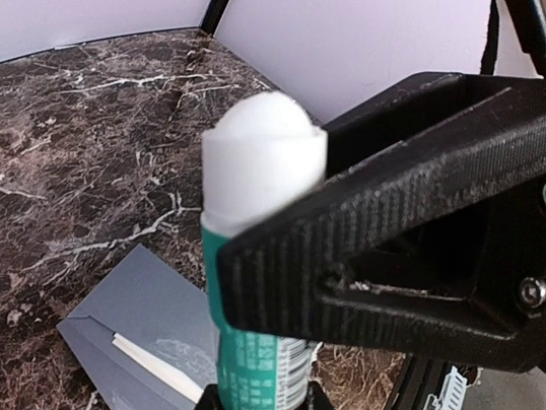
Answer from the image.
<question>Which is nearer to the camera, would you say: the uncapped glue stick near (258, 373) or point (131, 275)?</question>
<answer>The uncapped glue stick near (258, 373).</answer>
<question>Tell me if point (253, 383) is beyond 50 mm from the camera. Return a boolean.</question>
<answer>True</answer>
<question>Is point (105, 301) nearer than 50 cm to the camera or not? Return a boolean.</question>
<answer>True</answer>
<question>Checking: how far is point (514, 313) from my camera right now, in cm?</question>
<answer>6.3 cm.</answer>
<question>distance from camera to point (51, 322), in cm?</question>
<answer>24.4 cm.</answer>
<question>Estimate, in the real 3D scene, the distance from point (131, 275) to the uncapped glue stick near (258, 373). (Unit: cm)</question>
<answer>27.7 cm.</answer>
